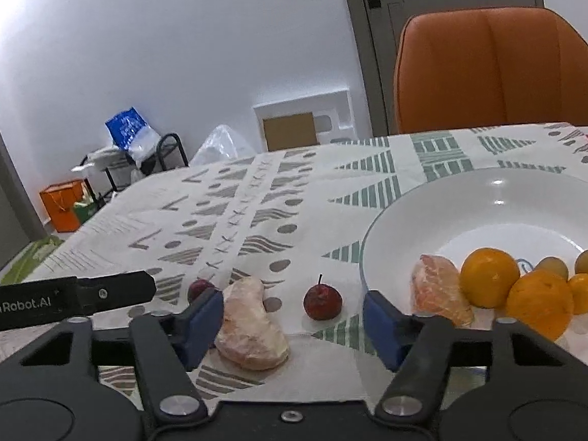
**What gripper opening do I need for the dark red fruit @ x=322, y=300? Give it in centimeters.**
2.5 centimeters.

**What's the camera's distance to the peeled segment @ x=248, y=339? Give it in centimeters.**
22.7 centimeters.

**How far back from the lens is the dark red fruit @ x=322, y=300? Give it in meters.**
0.244 meters.

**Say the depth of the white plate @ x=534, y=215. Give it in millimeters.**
257 millimeters.

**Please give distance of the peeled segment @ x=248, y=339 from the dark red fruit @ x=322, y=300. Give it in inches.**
2.1 inches.

